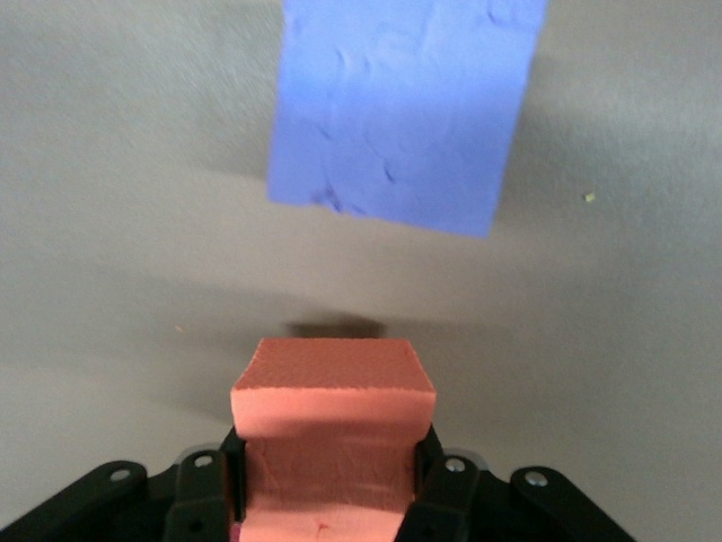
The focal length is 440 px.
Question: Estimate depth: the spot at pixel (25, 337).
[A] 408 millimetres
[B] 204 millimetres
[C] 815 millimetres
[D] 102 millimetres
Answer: [B] 204 millimetres

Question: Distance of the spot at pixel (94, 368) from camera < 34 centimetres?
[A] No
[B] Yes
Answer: [B] Yes

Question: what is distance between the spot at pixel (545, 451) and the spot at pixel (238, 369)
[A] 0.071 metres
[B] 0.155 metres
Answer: [B] 0.155 metres

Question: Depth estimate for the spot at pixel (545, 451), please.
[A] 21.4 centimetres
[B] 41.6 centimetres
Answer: [A] 21.4 centimetres

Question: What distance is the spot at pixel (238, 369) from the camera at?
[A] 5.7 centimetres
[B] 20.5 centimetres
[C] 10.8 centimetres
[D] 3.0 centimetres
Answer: [B] 20.5 centimetres

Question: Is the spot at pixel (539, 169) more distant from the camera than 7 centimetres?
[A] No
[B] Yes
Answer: [B] Yes

